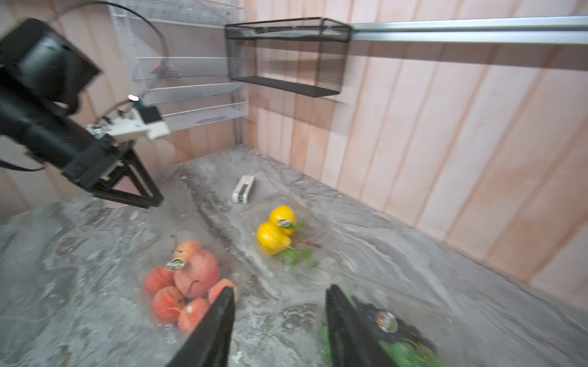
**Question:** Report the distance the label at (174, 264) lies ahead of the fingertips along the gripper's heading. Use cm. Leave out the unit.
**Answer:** 19.3

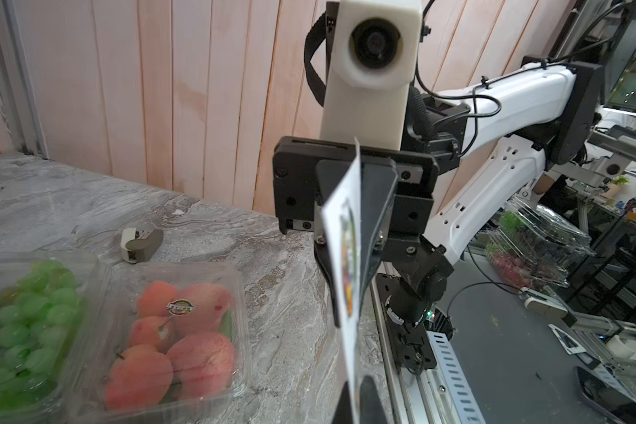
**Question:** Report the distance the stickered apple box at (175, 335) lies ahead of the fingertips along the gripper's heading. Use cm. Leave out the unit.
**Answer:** 14.7

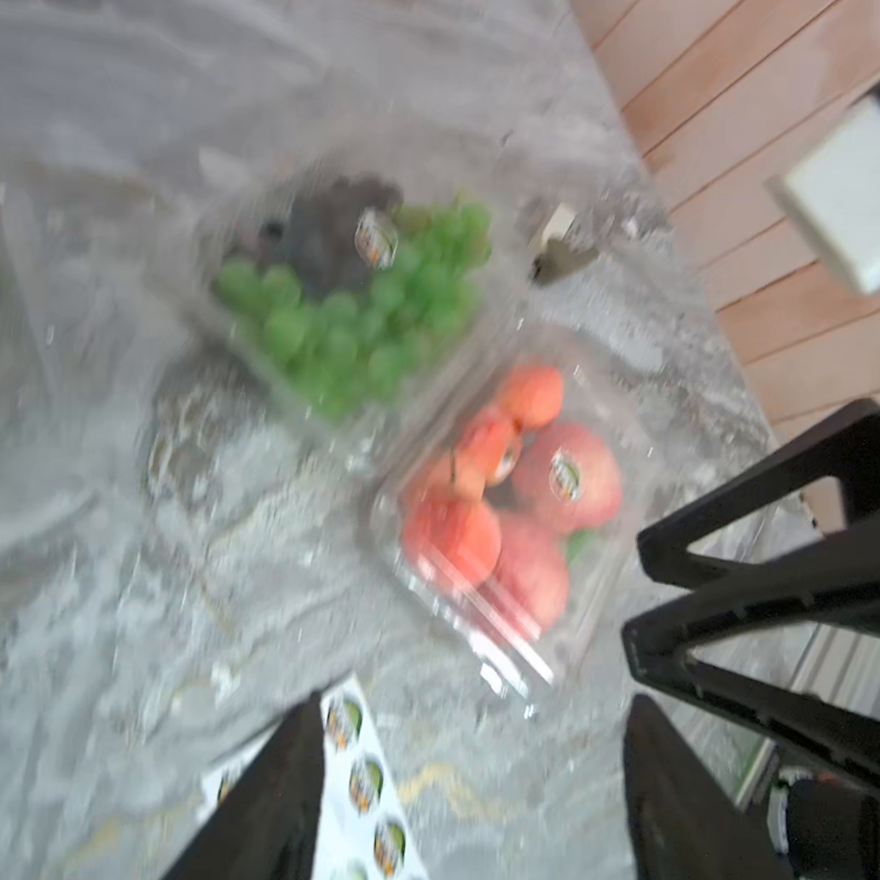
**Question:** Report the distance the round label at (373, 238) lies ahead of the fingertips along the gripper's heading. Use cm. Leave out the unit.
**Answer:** 21.3

